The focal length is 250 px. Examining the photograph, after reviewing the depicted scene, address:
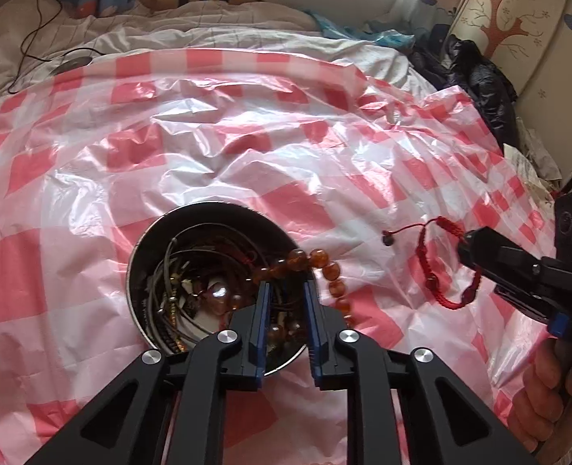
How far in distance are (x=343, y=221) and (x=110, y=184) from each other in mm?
195

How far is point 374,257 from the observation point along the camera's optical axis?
19.8 cm

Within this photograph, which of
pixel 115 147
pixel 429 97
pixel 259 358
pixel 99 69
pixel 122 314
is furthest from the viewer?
pixel 429 97

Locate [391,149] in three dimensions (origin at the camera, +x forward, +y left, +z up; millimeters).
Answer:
(317, -151, 118)

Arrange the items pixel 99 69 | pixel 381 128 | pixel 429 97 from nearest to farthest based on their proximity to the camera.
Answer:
1. pixel 99 69
2. pixel 381 128
3. pixel 429 97

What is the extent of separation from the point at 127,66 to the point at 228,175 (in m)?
0.271

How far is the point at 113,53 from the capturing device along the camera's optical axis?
303 mm

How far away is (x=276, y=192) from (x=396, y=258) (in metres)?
0.123

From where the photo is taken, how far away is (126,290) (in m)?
0.091

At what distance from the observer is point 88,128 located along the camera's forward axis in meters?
0.174

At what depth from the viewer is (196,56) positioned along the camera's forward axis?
11.45 inches

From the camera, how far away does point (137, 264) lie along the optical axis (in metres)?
0.104

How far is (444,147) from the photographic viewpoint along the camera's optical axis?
0.402 metres

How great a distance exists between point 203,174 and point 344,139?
0.203 meters

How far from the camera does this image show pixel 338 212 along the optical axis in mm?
210

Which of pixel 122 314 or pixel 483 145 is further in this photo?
pixel 483 145

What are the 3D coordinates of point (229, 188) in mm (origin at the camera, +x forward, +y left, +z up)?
(202, 47, 37)

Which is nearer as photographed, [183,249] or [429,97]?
[183,249]

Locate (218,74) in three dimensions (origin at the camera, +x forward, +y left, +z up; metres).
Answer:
(0.300, 0.097, 0.229)

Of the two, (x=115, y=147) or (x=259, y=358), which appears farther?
(x=115, y=147)

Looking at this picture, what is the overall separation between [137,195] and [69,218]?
0.195 feet

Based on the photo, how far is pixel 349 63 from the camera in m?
0.402

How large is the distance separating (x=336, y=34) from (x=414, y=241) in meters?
0.817
